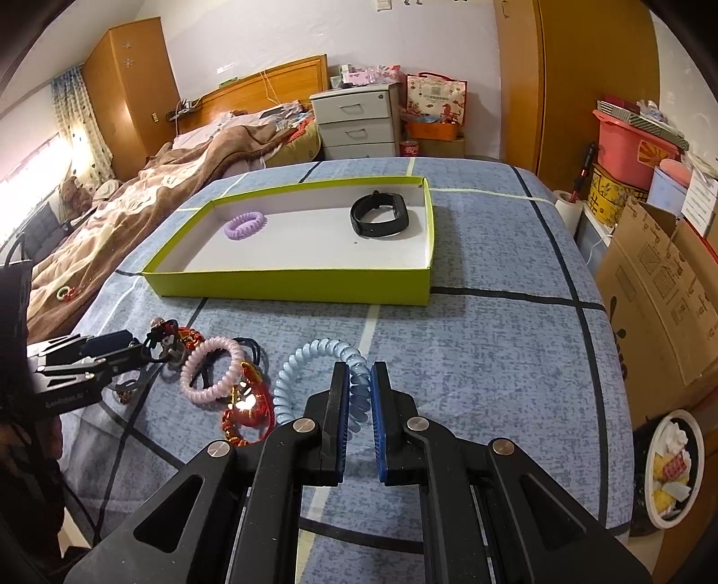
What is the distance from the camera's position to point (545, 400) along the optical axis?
12.3 centimetres

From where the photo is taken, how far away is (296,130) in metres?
1.191

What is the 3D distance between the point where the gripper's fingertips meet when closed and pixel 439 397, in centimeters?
4.8

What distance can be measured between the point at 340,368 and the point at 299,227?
205 millimetres

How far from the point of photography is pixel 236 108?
152.3 cm

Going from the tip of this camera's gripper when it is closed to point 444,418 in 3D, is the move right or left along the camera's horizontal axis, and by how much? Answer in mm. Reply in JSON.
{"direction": "right", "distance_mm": 45}

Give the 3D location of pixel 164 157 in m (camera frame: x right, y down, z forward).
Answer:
(-1.388, -1.037, 1.420)

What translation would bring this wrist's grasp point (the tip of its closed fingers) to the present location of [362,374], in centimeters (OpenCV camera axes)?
(0.1, -0.3, -0.6)

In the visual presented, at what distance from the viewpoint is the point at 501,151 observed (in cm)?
135.3

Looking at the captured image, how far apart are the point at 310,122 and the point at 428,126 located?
2.116 ft

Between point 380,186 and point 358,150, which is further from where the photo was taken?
point 358,150

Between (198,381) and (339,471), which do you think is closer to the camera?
(339,471)

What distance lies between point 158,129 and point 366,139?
1.825 meters

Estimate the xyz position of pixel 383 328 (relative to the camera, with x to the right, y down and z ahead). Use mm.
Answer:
(17, 17, 179)

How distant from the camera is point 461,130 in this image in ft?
4.327

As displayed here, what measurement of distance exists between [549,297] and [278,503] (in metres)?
0.208

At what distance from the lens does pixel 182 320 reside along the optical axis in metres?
0.215

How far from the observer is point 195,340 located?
182 mm

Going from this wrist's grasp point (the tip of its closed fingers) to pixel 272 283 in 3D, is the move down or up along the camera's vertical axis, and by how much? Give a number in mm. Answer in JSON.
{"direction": "up", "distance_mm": 50}

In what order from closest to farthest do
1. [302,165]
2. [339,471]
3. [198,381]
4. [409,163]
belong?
1. [339,471]
2. [198,381]
3. [409,163]
4. [302,165]

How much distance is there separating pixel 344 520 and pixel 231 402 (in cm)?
9.8

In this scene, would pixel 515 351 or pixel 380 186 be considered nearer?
pixel 515 351

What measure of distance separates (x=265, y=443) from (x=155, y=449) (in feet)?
0.455

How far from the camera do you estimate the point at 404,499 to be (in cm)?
10.6

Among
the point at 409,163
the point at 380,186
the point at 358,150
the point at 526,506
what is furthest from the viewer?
the point at 358,150

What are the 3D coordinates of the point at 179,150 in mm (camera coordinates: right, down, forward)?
(-1229, -1046, 1408)

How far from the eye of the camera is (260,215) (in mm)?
302
